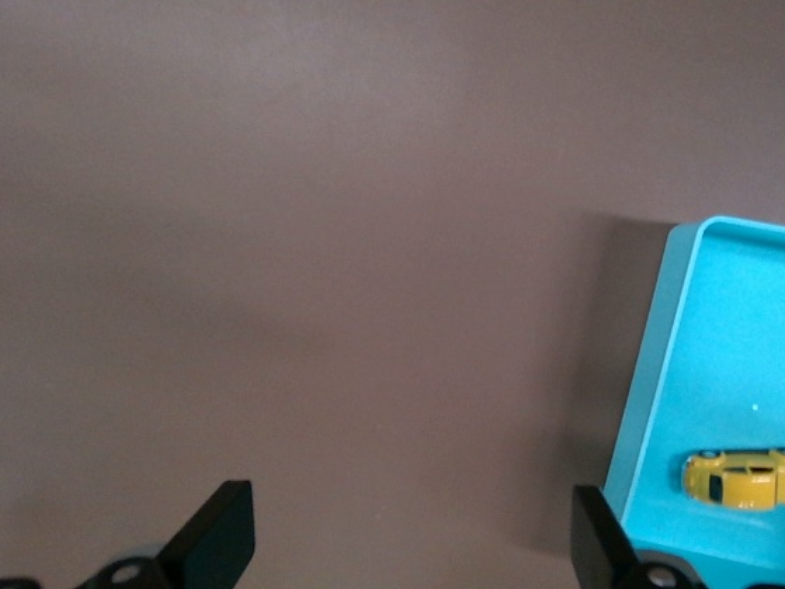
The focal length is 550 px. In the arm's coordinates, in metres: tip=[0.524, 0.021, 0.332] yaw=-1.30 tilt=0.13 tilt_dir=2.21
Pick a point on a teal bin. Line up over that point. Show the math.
Teal bin: pixel (656, 346)
Spot straight below the gripper: (480, 305)
Offset right in the picture ≈ 0.133 m
Offset up in the picture ≈ -0.014 m
Picture right, in the arm's axes = (cos(yaw), sin(yaw)) = (cos(-1.30), sin(-1.30)) = (0.267, -0.964)
Picture up, in the arm's axes = (-sin(yaw), cos(yaw)) = (0.964, 0.267)
Move = offset right × picture right + offset up × picture up = 0.133 × (0.267, -0.964) + (-0.014) × (0.964, 0.267) = (0.022, -0.132) m
Target = tip + move = (0.524, 0.021) + (0.022, -0.132) = (0.546, -0.111) m
Length of the move = √(0.022² + (-0.132)²) = 0.134 m
Lined up before the move (within 0.02 m)? 0.134 ≥ 0.02, so no
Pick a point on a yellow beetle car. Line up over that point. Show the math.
Yellow beetle car: pixel (746, 478)
Spot straight below the gripper: (480, 305)
Offset right in the picture ≈ 0.228 m
Offset up in the picture ≈ -0.142 m
Picture right, in the arm's axes = (cos(yaw), sin(yaw)) = (cos(-1.30), sin(-1.30)) = (0.267, -0.964)
Picture up, in the arm's axes = (-sin(yaw), cos(yaw)) = (0.964, 0.267)
Move = offset right × picture right + offset up × picture up = 0.228 × (0.267, -0.964) + (-0.142) × (0.964, 0.267) = (-0.076, -0.258) m
Target = tip + move = (0.524, 0.021) + (-0.076, -0.258) = (0.448, -0.237) m
Length of the move = √((-0.076)² + (-0.258)²) = 0.269 m
Lined up before the move (within 0.02 m)? 0.269 ≥ 0.02, so no
